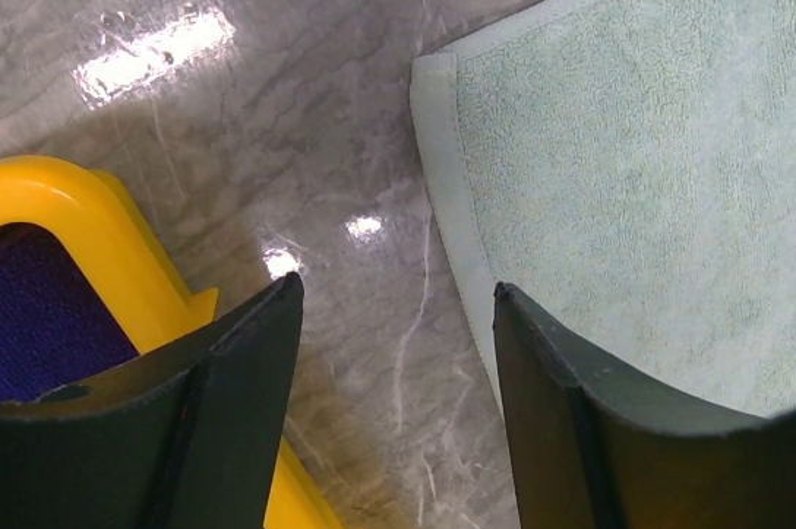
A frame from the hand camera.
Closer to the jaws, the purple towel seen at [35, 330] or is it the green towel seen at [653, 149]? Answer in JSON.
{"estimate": "purple towel"}

